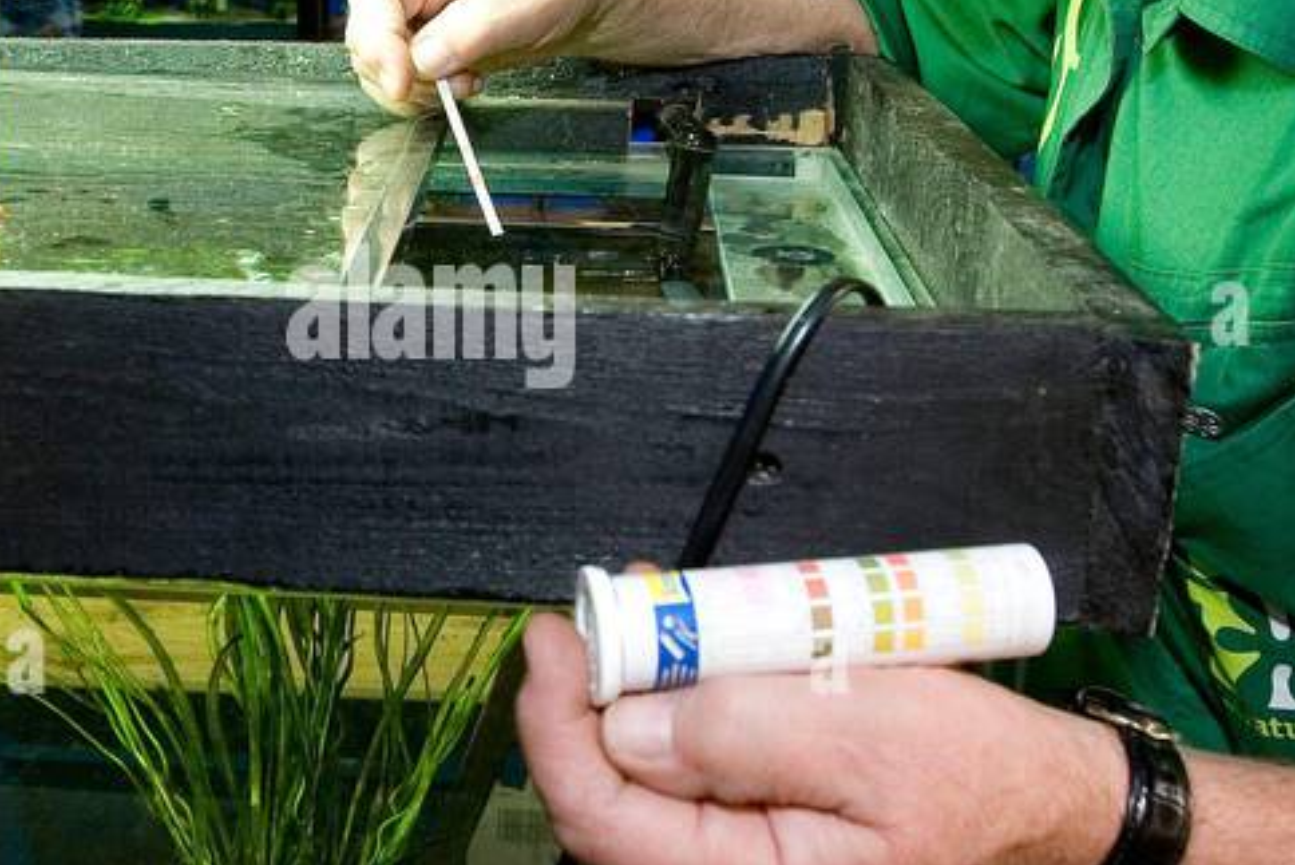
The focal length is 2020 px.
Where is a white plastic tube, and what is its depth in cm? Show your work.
Position in the image: (812, 617)
Edges: (579, 636), (1055, 595)
Size in pixels = √((1055 - 579)² + (636 - 595)²) = 478 px
Physical size ≈ 12.8 cm
Depth = focal length · physical size / size in pixels = 2020 · 12.8 / 478 = 54.1 cm
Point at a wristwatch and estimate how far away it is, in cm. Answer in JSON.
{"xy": [1138, 826], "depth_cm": 57.8}
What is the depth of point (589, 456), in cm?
58.3
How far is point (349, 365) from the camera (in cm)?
57.9
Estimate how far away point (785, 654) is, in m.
0.539
